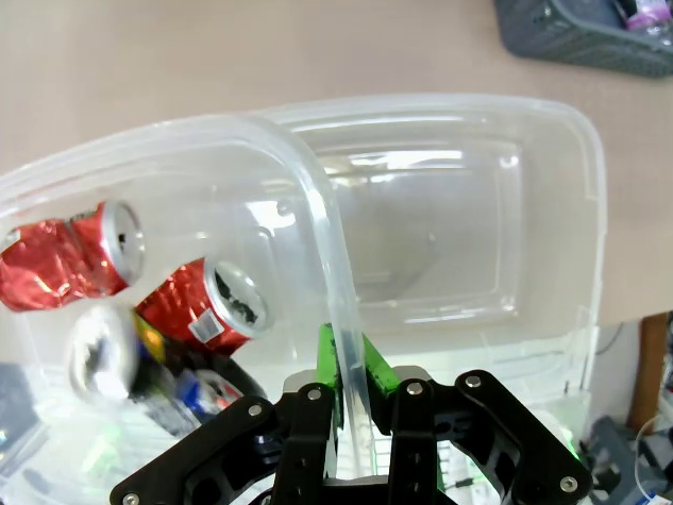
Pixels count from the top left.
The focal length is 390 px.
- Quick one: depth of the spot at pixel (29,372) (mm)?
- approximately 404 millimetres
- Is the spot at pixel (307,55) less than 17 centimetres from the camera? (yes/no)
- no
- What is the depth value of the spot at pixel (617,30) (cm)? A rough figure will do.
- approximately 16 centimetres
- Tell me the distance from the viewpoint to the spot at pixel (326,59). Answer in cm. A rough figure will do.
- approximately 30 centimetres
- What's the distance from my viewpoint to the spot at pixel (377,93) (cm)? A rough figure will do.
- approximately 30 centimetres
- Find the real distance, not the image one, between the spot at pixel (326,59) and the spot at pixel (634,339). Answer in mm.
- approximately 1595 millimetres
